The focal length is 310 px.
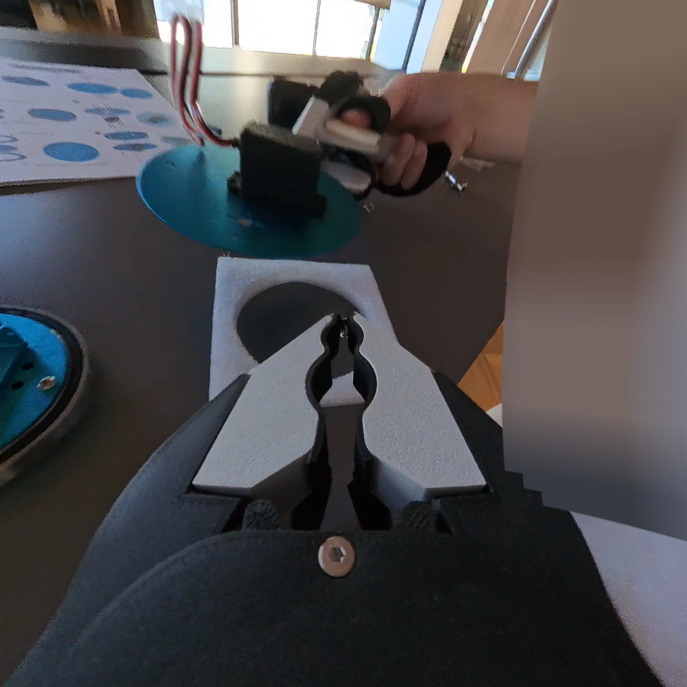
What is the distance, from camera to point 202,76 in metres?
0.487

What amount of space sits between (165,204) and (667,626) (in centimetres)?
30.5

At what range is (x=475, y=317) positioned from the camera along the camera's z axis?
0.257 meters

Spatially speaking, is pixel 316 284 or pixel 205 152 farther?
pixel 316 284

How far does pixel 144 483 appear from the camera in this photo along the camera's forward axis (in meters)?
0.066

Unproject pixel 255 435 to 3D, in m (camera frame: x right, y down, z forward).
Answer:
(-0.022, 0.023, 0.076)

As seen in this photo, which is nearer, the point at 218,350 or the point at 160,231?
the point at 218,350

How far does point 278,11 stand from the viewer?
340.0 centimetres

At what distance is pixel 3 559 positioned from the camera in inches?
4.41

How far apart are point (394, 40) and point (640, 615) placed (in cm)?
678.6

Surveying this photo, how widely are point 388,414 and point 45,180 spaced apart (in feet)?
1.097

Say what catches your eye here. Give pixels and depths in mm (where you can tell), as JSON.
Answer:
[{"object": "printed sheet", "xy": [61, 117], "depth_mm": 312}, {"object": "small metal screw", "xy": [342, 331]}, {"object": "blue bracket", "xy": [6, 377], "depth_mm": 132}, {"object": "dark table", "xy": [120, 279], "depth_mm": 203}, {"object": "white foam block", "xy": [293, 275], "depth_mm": 230}, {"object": "disc", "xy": [203, 208], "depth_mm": 151}]

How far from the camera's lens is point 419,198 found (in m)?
0.382

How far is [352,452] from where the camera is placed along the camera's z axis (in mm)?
162

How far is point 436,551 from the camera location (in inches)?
1.98

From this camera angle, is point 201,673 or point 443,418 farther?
point 443,418

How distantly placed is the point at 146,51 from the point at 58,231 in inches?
19.78

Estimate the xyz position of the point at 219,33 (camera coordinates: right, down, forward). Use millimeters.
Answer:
(-1279, -3218, 3192)
